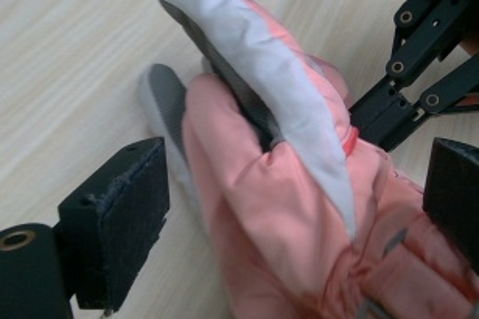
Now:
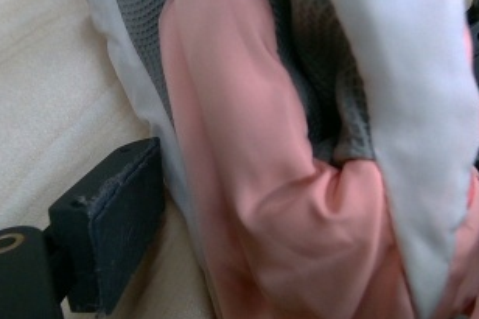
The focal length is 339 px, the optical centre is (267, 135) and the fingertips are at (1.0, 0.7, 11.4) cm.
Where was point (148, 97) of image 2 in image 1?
[183, 169]
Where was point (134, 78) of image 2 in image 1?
[174, 159]
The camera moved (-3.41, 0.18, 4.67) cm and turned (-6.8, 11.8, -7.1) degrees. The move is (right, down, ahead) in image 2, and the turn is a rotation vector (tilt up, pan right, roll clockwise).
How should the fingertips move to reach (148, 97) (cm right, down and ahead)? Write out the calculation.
Match in image 1: (183, 169)
Lens distortion: small
Corrected for the turn = (183, 169) rotated by (6.8, -11.8, 7.1) degrees = (103, 114)
Shift in x = 103 - 148 = -45 px
Pixels from centre = 103 - 267 = -164 px
Depth = (focal length · move right - pixels from centre · move ahead) / shift = (339 · (-3.41) - (-164) · 4.67) / (-45) = (-1155.99 - (-765.88)) / (-45) = -390.11 / (-45) = 8.7 cm
Right of the camera = (x - centre x) · depth / focal length = (148 - 267) · 8.7 / 339 = -3.1 cm
Down from the camera = (y - centre y) · depth / focal length = (97 - 135) · 8.7 / 339 = -1.0 cm
Offset = (right, down, depth) - fingertips = (-3.1, -1.0, 8.7) - (1.0, 0.7, 11.4) = (-4.1, -1.7, -2.7) cm
Between the fingers? no
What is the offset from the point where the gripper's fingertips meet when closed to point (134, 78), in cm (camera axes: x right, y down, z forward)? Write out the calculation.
Match in image 1: (174, 159)
Lens distortion: small
Corrected for the turn = (174, 159) rotated by (6.8, -11.8, 7.1) degrees = (93, 102)
Shift in x = 93 - 134 = -41 px
Pixels from centre = 93 - 267 = -174 px
Depth = (focal length · move right - pixels from centre · move ahead) / shift = (339 · (-3.41) - (-174) · 4.67) / (-41) = (-1155.99 - (-812.58)) / (-41) = -343.41 / (-41) = 8.4 cm
Right of the camera = (x - centre x) · depth / focal length = (134 - 267) · 8.4 / 339 = -3.3 cm
Down from the camera = (y - centre y) · depth / focal length = (78 - 135) · 8.4 / 339 = -1.4 cm
Offset = (right, down, depth) - fingertips = (-3.3, -1.4, 8.4) - (1.0, 0.7, 11.4) = (-4.3, -2.1, -3.0) cm
Between the fingers? no
